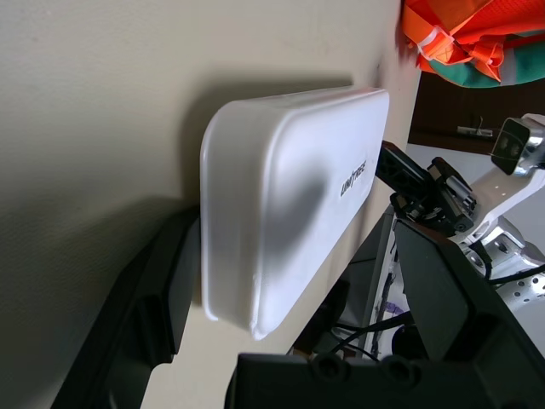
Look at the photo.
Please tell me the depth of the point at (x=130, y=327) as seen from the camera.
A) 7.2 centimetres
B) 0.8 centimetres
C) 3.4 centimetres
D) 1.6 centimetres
A
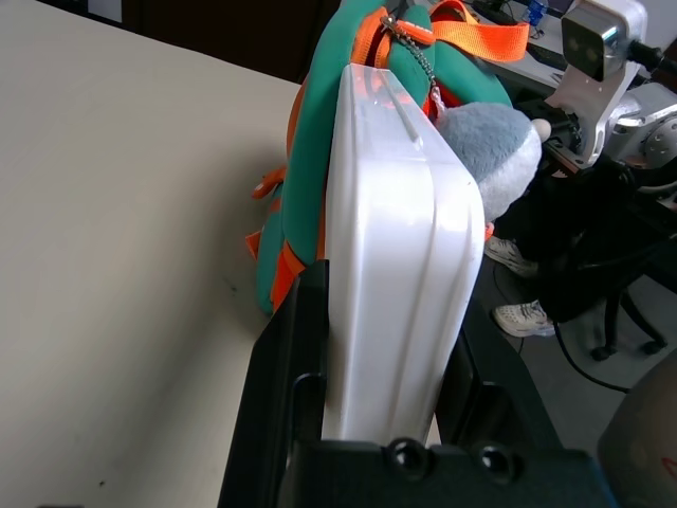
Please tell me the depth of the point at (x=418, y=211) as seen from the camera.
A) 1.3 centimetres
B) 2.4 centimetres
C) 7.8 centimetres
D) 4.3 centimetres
C
